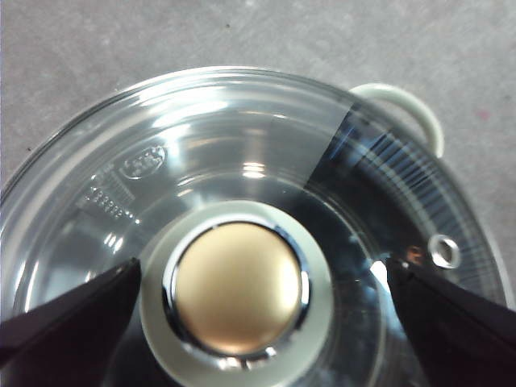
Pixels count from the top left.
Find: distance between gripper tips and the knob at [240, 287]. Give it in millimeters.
23 millimeters.
